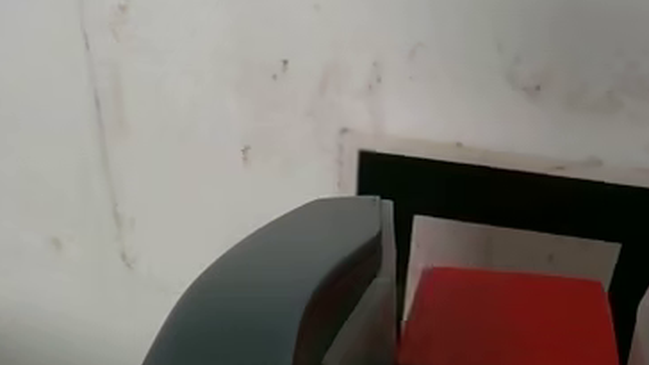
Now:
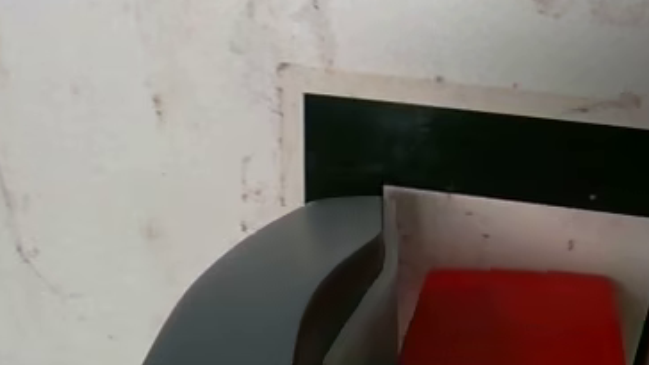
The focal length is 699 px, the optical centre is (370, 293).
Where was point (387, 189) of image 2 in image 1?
[418, 217]
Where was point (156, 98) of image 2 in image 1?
[244, 149]
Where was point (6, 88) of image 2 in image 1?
[126, 138]
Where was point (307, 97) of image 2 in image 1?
[361, 152]
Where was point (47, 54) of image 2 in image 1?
[162, 115]
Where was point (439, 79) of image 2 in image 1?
[458, 144]
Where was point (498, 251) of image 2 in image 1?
[497, 263]
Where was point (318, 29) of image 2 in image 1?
[371, 106]
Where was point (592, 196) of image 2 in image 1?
[565, 225]
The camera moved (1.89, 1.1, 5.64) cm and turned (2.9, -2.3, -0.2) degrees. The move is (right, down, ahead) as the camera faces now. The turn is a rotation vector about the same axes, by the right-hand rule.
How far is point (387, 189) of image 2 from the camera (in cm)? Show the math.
Match in image 1: (418, 217)
Lens distortion: small
Corrected for the turn = (418, 217) rotated by (-2.9, 2.3, 0.2) degrees = (446, 253)
Parallax in y = 253 - 189 = 64 px
Pixels from centre = 253 - 293 = -40 px
Depth = (focal length × move down - pixels from centre × move ahead) / parallax = (699 × 1.1 - (-40) × 5.64) / 64 = (768.9 - (-225.6)) / 64 = 994.5 / 64 = 15.5 cm
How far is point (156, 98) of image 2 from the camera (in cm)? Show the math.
Match in image 1: (244, 149)
Lens distortion: small
Corrected for the turn = (244, 149) rotated by (-2.9, 2.3, 0.2) degrees = (274, 186)
Parallax in x = 274 - 156 = 118 px
Pixels from centre = 274 - 370 = -96 px
Depth = (focal length × move right - pixels from centre × move ahead) / parallax = (699 × 1.89 - (-96) × 5.64) / 118 = (1321.11 - (-541.44)) / 118 = 1862.55 / 118 = 15.8 cm
